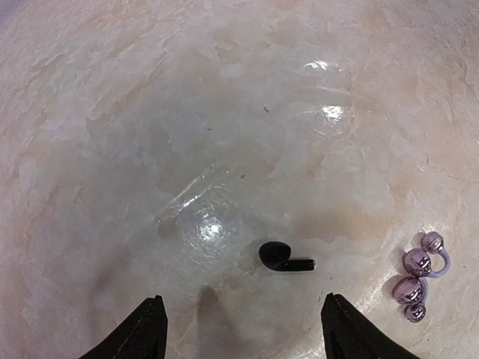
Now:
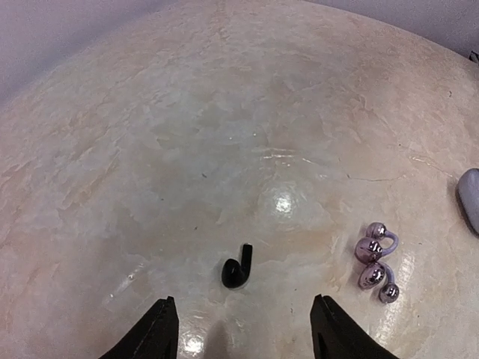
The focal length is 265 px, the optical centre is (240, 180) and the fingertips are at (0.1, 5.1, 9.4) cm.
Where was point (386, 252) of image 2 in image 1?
[434, 275]
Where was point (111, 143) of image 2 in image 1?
[158, 42]
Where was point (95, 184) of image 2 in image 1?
[132, 93]
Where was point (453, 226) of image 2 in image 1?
out of view
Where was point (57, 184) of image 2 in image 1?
[88, 87]
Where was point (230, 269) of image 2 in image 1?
[268, 249]
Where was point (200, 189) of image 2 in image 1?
[258, 126]
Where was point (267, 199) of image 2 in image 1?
[333, 161]
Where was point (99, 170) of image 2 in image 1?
[139, 75]
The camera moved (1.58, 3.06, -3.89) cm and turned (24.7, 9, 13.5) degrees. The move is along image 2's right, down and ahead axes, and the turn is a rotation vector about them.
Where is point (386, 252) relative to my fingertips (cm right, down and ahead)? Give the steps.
In image 1: (434, 275)
Lens distortion: noticeable, but triangulation still works here
With the camera's turn undone = (434, 275) rotated by (-24.7, -9, -13.5) degrees = (444, 358)
Disparity in y = 358 − 252 = 106 px
Pixels from centre = 358 − 180 = 178 px
Depth = (focal length × move down − pixels from centre × move ahead) ÷ disparity = (265 × 3.06 − 178 × (-3.89)) ÷ 106 = (810.9 − (-692.42)) ÷ 106 = 1503.32 ÷ 106 = 14.2 cm
Right of the camera ≈ 9.0 cm
Down from the camera ≈ 4.5 cm
Offset = (right, down, depth) − fingertips = (9.0, 4.5, 14.2) − (0.1, 5.1, 9.4) = (8.9, -0.6, 4.8) cm
If I closed now, would that point be between the fingertips? no
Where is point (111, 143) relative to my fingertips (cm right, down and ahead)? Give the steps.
In image 1: (158, 42)
Lens distortion: too large to triangulate
Estimated depth ≈ 23.3 cm
Right of the camera ≈ -12.5 cm
Down from the camera ≈ -3.6 cm
Offset = (right, down, depth) − fingertips = (-12.5, -3.6, 23.3) − (0.1, 5.1, 9.4) = (-12.6, -8.7, 13.9) cm
If I closed now, would that point be between the fingertips? no
